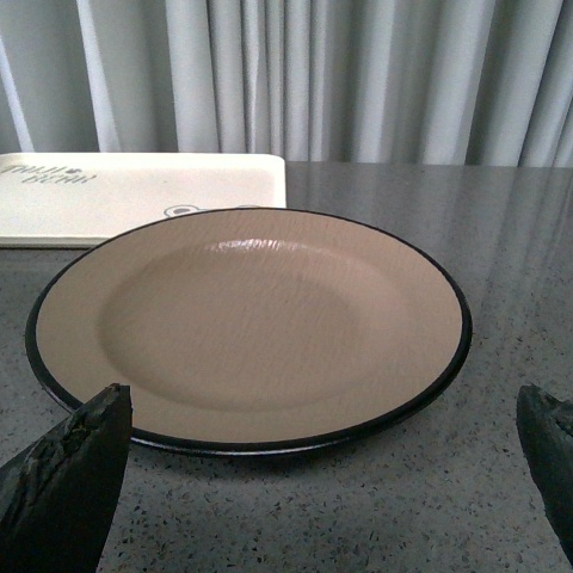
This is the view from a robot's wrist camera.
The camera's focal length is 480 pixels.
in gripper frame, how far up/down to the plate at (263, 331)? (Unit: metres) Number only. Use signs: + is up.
-0.089
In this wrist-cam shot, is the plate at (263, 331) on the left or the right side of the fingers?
left
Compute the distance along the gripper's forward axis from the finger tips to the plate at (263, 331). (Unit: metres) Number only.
0.154
